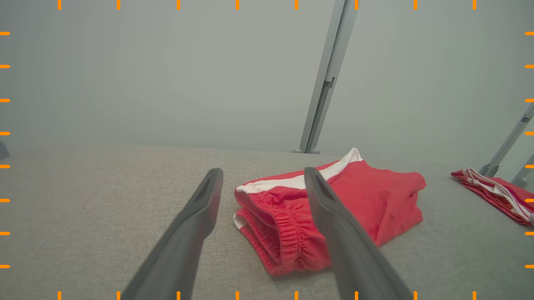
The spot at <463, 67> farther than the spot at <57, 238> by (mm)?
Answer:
Seen from the camera, the spot at <463, 67> lies further off than the spot at <57, 238> by about 512mm.
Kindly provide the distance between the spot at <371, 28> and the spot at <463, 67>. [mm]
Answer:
Going straight from the spot at <371, 28> to the spot at <463, 67> covers 403mm.
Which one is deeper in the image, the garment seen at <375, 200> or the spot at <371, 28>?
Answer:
Between the spot at <371, 28> and the garment seen at <375, 200>, the more distant from the lens is the spot at <371, 28>.
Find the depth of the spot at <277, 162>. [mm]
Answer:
The depth at the spot at <277, 162> is 388mm.
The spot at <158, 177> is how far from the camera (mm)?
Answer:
In this image, the depth of the spot at <158, 177> is roughly 296mm.
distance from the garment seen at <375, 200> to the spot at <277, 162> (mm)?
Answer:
Measured in 3D, the distance from the garment seen at <375, 200> to the spot at <277, 162> is 173mm.
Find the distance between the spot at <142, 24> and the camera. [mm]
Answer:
Seen from the camera, the spot at <142, 24> lies at a depth of 499mm.
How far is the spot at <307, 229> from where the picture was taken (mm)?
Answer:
As far as I can tell, the spot at <307, 229> is 166mm from the camera.
